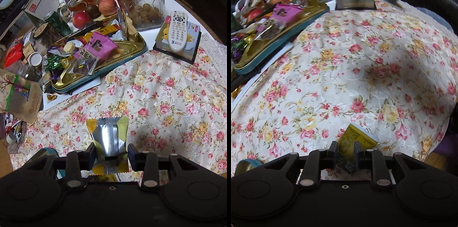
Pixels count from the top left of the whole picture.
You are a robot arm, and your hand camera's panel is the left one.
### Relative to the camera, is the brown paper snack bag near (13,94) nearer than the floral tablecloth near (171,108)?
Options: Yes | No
No

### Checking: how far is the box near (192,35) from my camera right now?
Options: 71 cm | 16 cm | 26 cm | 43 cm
26 cm

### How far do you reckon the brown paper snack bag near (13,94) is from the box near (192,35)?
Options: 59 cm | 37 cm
59 cm

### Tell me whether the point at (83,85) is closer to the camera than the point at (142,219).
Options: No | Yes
No

